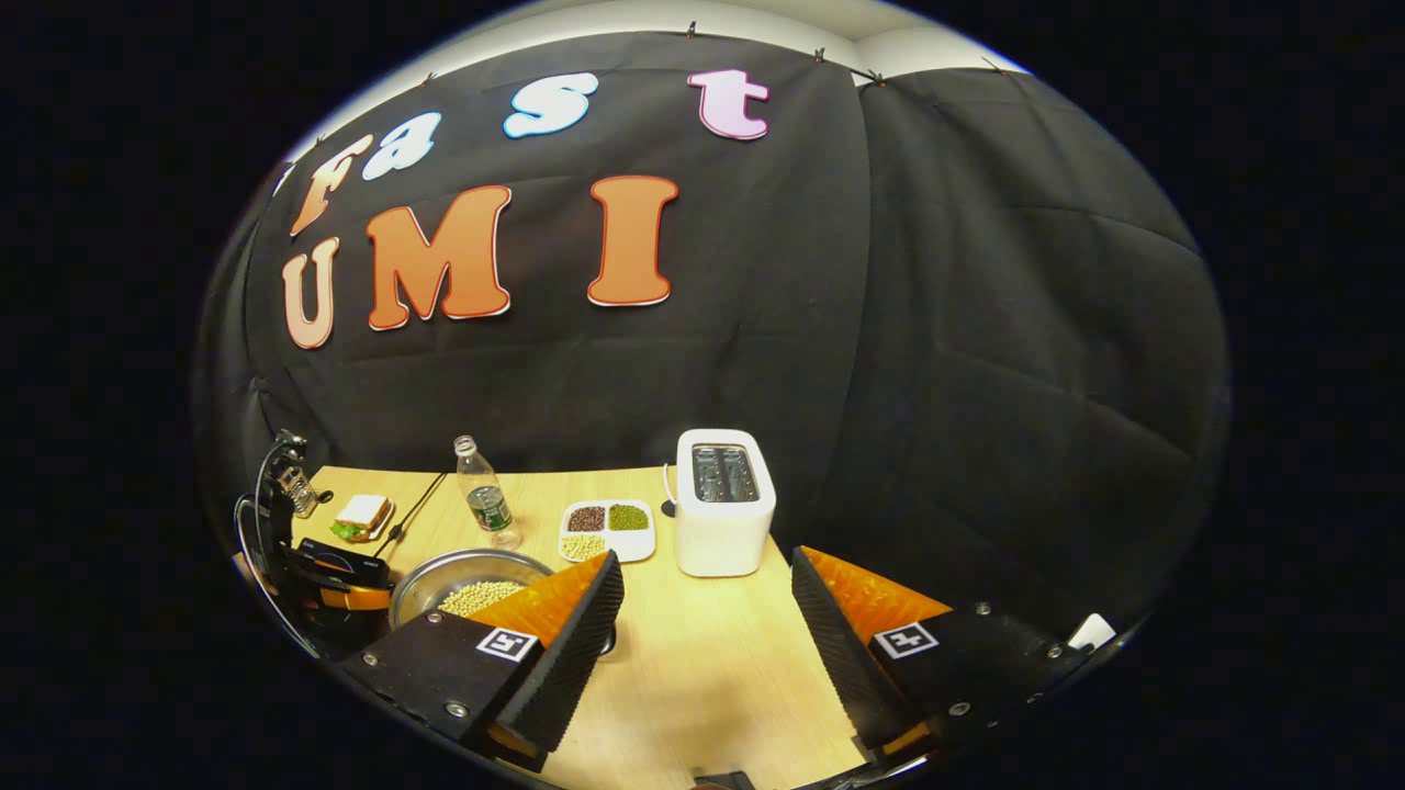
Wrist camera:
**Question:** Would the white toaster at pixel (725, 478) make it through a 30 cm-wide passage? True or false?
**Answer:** true

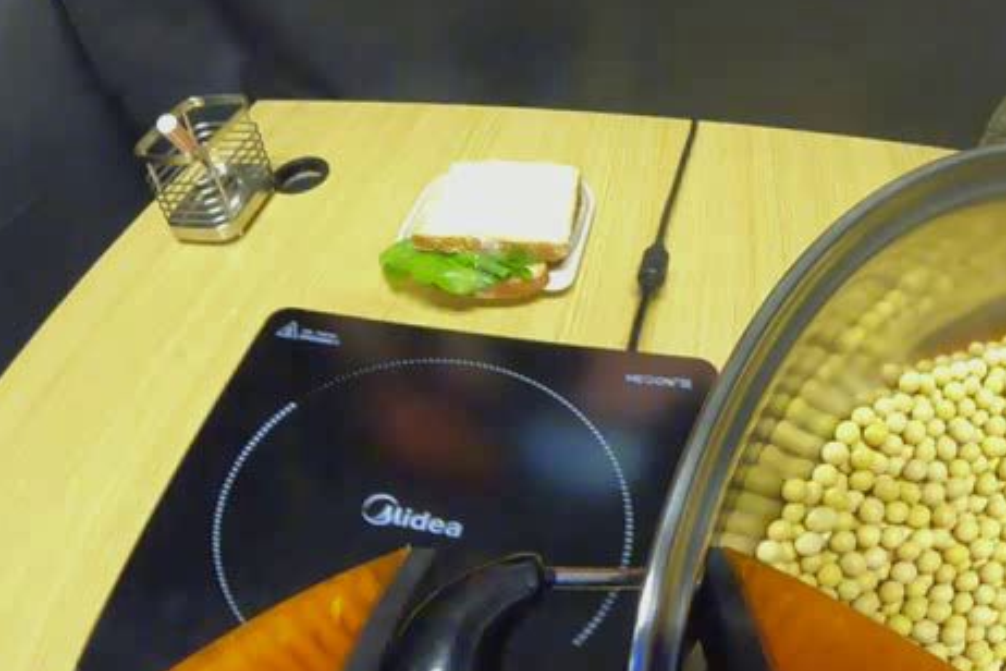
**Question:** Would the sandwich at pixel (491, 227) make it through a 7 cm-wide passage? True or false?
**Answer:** false

